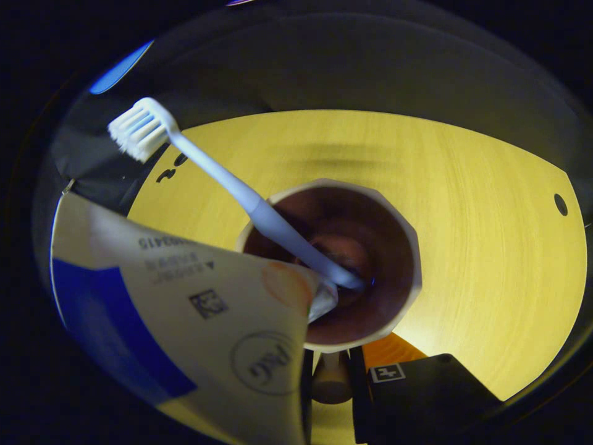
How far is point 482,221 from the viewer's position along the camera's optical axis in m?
0.178

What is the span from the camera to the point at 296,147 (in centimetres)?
30.6

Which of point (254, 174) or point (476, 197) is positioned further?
point (254, 174)

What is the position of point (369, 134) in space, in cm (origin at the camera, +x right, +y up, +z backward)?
(11.4, 16.6, -28.0)

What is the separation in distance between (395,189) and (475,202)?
127mm

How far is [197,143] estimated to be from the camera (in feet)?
1.335

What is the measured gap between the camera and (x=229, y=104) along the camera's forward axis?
0.323 meters

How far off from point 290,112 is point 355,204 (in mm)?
362

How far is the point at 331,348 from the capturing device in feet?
0.216

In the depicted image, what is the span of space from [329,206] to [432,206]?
0.620 ft

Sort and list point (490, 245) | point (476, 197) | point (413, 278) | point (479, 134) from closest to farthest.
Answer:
1. point (413, 278)
2. point (490, 245)
3. point (476, 197)
4. point (479, 134)

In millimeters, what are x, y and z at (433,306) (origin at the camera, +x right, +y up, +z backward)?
(151, -110, -165)

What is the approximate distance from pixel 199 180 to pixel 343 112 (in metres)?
0.306

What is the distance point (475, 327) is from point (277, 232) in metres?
0.264

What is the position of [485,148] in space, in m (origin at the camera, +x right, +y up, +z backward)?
(0.336, 0.164, -0.209)

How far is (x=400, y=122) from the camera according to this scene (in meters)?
0.275

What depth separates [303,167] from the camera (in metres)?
0.285

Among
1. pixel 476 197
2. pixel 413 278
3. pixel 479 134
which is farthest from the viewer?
pixel 479 134

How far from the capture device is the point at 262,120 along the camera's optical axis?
36.6 cm

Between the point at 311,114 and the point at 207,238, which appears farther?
the point at 311,114

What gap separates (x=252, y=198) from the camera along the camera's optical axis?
8.9 centimetres

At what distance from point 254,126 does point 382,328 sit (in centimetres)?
42.5

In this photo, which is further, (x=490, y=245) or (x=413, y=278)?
(x=490, y=245)
